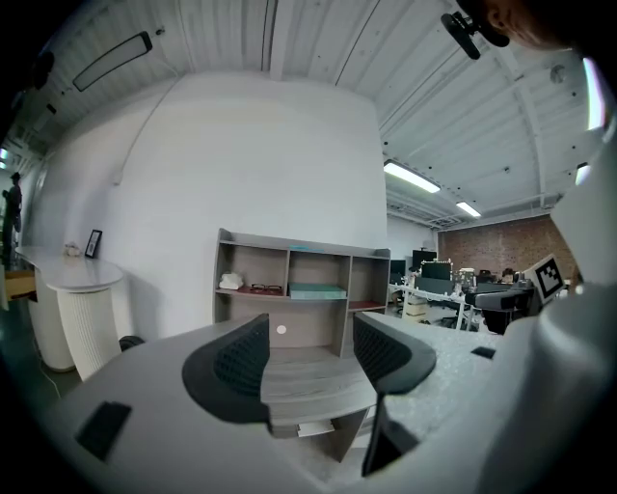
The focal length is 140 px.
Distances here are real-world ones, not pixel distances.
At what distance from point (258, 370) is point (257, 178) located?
82.9 centimetres

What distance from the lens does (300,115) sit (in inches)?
32.28

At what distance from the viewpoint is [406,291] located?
250.7cm

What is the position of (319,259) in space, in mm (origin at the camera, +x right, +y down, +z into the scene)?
(49, 75, 786)

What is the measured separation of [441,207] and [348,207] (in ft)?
13.468

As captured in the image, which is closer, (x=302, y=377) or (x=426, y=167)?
(x=302, y=377)

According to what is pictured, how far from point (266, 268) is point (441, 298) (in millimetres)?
2637

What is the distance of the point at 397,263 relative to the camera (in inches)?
115.62

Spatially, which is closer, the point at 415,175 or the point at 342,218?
the point at 342,218

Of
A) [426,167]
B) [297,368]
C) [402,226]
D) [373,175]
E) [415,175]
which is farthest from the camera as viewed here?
[402,226]

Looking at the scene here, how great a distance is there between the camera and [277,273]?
0.725 m

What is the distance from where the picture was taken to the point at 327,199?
0.812 meters

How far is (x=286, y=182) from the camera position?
762 mm

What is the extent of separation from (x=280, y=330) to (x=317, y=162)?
990mm

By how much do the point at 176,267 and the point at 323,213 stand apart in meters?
0.844

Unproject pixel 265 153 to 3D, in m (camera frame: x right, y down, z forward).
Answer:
(-0.262, -0.532, 0.744)

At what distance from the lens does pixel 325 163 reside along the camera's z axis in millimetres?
829

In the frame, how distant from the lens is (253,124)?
736mm

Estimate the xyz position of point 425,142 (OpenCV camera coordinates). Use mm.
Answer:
(1550, -1391, 1405)

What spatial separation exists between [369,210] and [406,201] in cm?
286.8

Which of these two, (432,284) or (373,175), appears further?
(432,284)

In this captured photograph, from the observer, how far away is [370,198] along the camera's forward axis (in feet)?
2.932

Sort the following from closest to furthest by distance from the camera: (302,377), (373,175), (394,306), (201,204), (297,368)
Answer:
(302,377) < (297,368) < (201,204) < (373,175) < (394,306)
